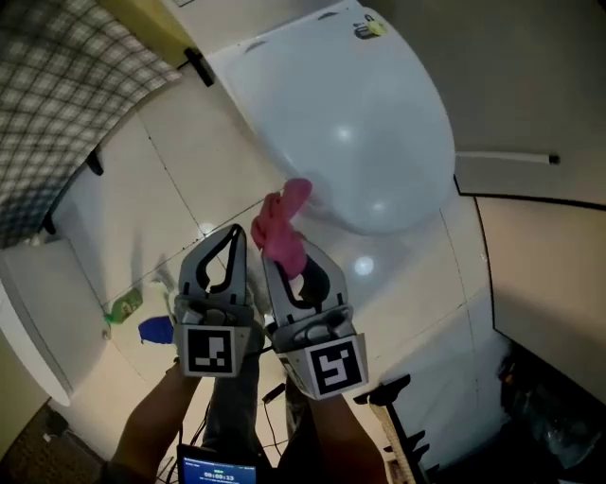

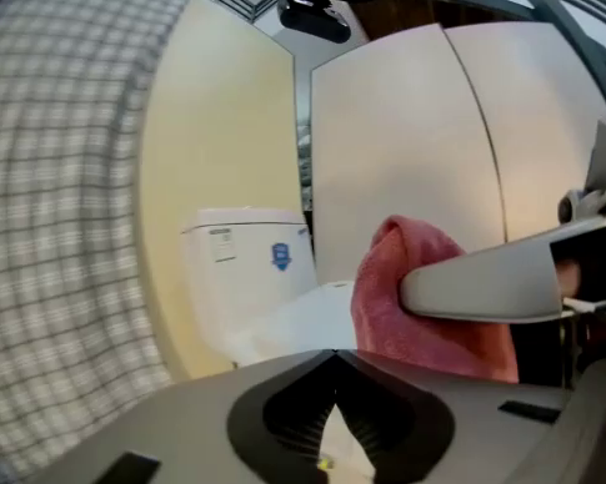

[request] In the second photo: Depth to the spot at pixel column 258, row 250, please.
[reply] Approximately 16.8in.
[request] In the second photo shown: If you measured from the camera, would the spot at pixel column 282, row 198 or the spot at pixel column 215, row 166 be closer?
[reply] The spot at pixel column 215, row 166.
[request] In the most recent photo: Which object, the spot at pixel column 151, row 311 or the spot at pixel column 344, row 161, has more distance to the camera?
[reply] The spot at pixel column 344, row 161.
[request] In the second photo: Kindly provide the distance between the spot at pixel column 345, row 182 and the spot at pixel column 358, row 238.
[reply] Approximately 10.5in.
